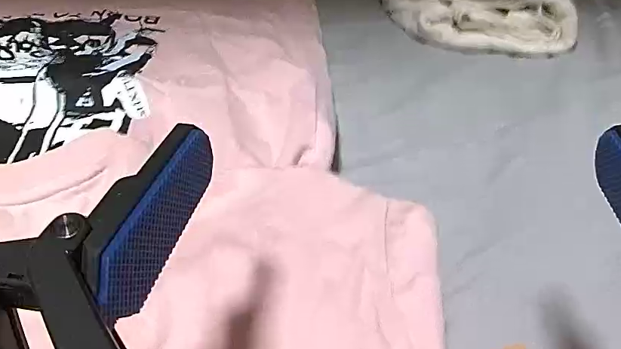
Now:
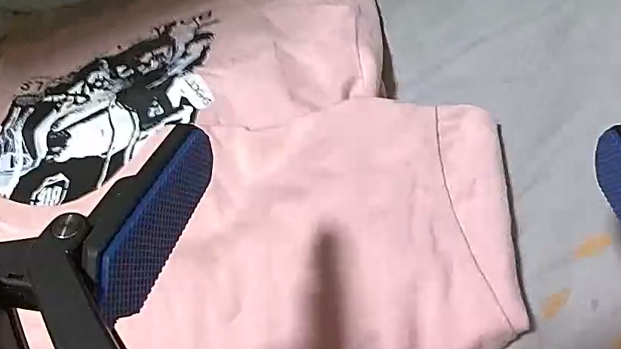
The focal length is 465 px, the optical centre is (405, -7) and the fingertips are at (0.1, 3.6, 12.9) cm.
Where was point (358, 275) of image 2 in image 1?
[299, 338]
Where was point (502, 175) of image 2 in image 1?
[438, 277]
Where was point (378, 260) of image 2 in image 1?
[321, 328]
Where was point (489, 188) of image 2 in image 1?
[427, 285]
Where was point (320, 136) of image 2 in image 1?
[269, 194]
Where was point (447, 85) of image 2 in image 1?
[388, 179]
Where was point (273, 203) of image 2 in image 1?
[214, 246]
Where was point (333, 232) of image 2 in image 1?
[275, 292]
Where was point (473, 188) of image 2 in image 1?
[413, 281]
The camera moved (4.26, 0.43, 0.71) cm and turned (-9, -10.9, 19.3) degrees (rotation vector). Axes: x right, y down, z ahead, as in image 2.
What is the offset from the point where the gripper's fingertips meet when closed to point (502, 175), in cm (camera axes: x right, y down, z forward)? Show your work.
Match in image 1: (438, 277)
Lens distortion: too large to triangulate
Depth by eye ≈ 16.8 cm
Right of the camera ≈ 3.8 cm
Down from the camera ≈ 7.1 cm
From the fingertips = (right, down, depth) - fingertips = (3.8, 7.1, 16.8) - (0.1, 3.6, 12.9) = (3.7, 3.5, 3.9) cm
If I closed now, would that point be between the fingertips? no
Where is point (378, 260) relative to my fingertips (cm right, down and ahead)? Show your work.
Match in image 1: (321, 328)
Lens distortion: significant, but it mostly cancels in the depth
Without the rotation = (321, 328) rotated by (9, 10.9, -19.3) degrees = (506, 224)
Shift in x = 506 - 378 = 128 px
Pixels from centre = 506 - 405 = 101 px
Depth = (focal length * move right - pixels from centre * move ahead) / shift = (465 * 4.26 - 101 * 0.71) / 128 = (1980.9 - 71.71) / 128 = 1909.19 / 128 = 14.9 cm
Right of the camera ≈ -1.0 cm
Down from the camera ≈ 9.7 cm
From the fingertips = (right, down, depth) - fingertips = (-1.0, 9.7, 14.9) - (0.1, 3.6, 12.9) = (-1.1, 6.1, 2.0) cm
If I closed now, would that point be between the fingertips? no
